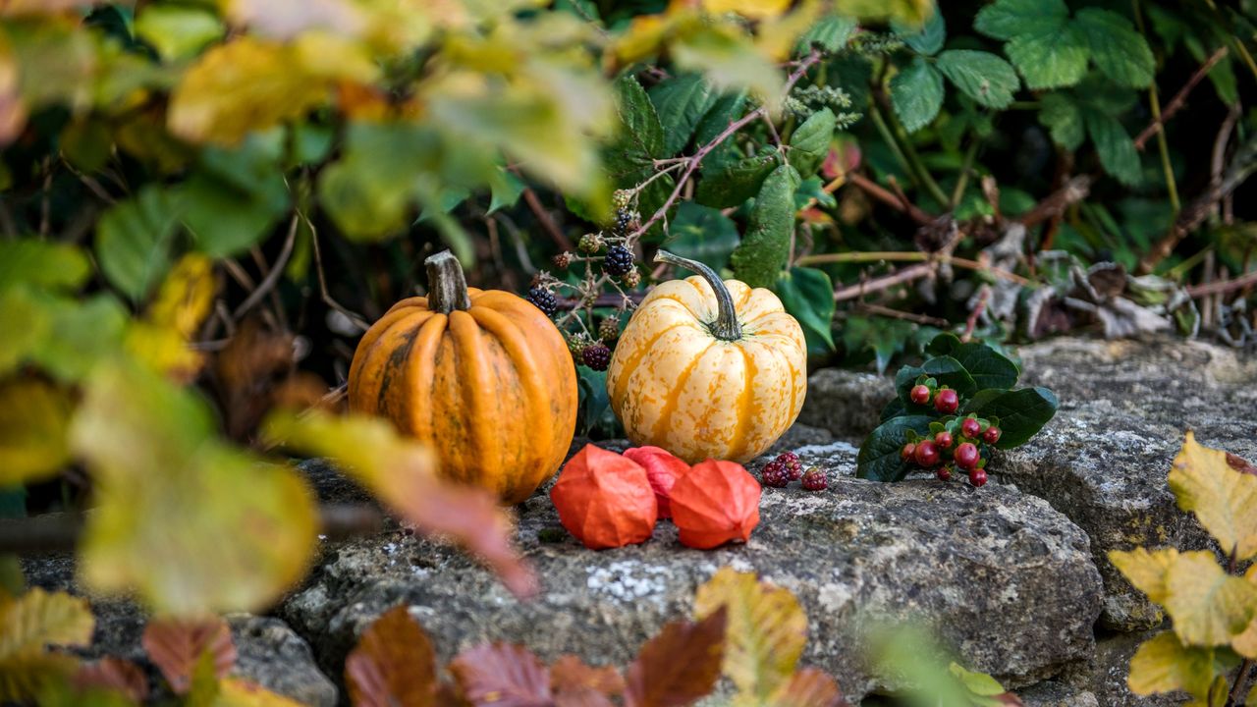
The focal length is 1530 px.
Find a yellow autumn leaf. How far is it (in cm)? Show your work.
Location: (184, 501)
Edge pixels: (83, 401), (274, 599)
Span in pixels = √((274 − 83)² + (599 − 401)²) = 275 px
Real span ≈ 9.1 cm
Depth = focal length × real span / span in pixels = 1530 × 9.1 / 275 = 50.6 cm
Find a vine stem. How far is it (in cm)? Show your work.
Location: (719, 139)
Edge pixels: (628, 236), (817, 52)
Span in pixels = √((817 − 628)² + (236 − 52)²) = 264 px
Real span ≈ 16.5 cm
Depth = focal length × real span / span in pixels = 1530 × 16.5 / 264 = 95.6 cm
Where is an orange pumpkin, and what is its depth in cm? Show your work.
Location: (471, 383)
Edge pixels: (389, 309), (562, 461)
Span in pixels = √((562 − 389)² + (461 − 309)²) = 230 px
Real span ≈ 11.7 cm
Depth = focal length × real span / span in pixels = 1530 × 11.7 / 230 = 77.8 cm
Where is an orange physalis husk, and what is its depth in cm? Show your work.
Location: (605, 500)
Edge pixels: (565, 465), (649, 536)
Span in pixels = √((649 − 565)² + (536 − 465)²) = 110 px
Real span ≈ 5.4 cm
Depth = focal length × real span / span in pixels = 1530 × 5.4 / 110 = 75.1 cm
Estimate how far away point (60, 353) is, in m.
0.55
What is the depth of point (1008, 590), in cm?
77.0
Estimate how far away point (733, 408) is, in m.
0.84
